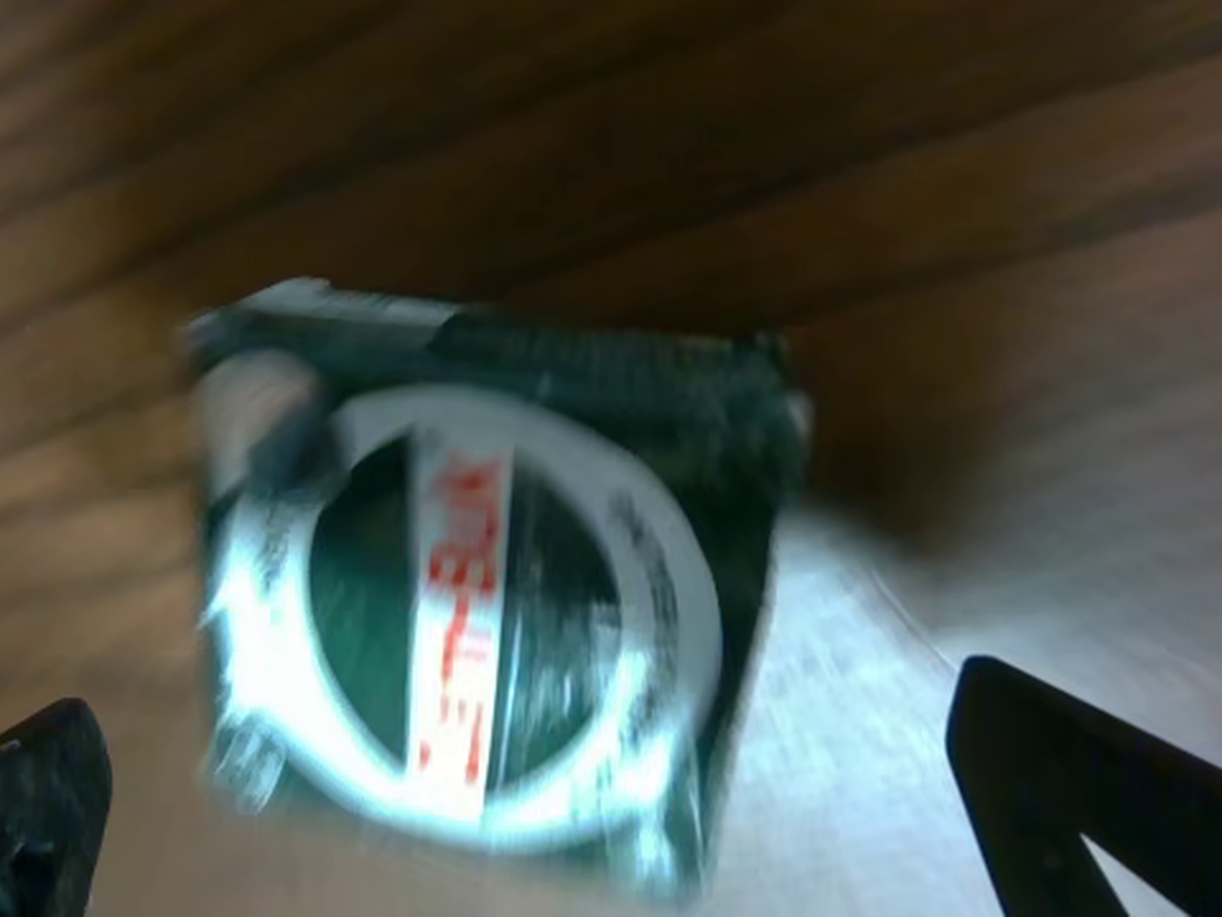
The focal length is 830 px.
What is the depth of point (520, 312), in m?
0.103
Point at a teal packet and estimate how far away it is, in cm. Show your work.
Pixel: (500, 485)
Edge pixels: (205, 554), (756, 623)
Size in pixels = √((756 - 205)² + (623 - 554)²) = 555 px
Real size ≈ 6.3 cm
Distance = focal length × real size / size in pixels = 830 × 6.3 / 555 = 9.4 cm
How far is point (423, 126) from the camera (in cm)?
9.8
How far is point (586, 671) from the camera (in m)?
0.089
